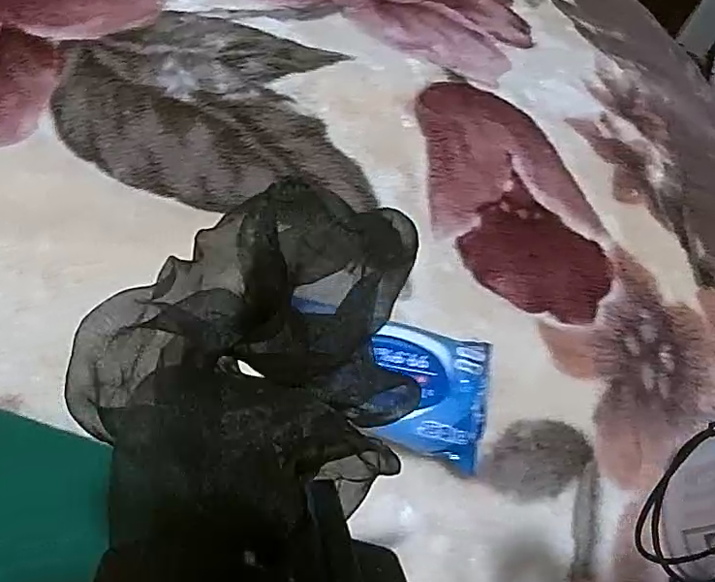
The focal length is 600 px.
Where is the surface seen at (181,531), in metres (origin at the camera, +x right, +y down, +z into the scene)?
(-0.029, 0.040, 0.091)

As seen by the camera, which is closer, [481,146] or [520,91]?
[481,146]

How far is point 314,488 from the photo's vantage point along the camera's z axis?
0.333 feet

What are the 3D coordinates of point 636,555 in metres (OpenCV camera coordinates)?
(0.178, 0.154, 0.314)

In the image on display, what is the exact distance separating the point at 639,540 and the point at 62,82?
20.53 inches

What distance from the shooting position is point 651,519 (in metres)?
0.332

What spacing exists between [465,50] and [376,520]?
19.10 inches

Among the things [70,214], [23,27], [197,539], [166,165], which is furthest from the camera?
[23,27]

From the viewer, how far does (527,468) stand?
1.045ft

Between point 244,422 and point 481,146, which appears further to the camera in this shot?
point 481,146

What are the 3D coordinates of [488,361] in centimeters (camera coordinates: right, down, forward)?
(7.3, 3.7, 32.1)

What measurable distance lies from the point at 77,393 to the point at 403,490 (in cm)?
22.1

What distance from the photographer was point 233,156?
15.82 inches

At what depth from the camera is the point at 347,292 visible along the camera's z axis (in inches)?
4.75

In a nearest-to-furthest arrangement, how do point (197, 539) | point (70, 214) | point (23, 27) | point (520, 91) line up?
point (197, 539), point (70, 214), point (23, 27), point (520, 91)

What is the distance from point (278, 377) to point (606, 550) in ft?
0.968

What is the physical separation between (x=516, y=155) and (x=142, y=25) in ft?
1.102

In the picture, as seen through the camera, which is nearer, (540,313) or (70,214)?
(70,214)

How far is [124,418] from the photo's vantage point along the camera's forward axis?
0.098 metres

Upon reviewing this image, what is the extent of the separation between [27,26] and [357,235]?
476 millimetres

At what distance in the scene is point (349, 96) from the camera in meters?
0.458

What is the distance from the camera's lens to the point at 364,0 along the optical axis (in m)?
0.591

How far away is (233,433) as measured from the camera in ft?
0.317
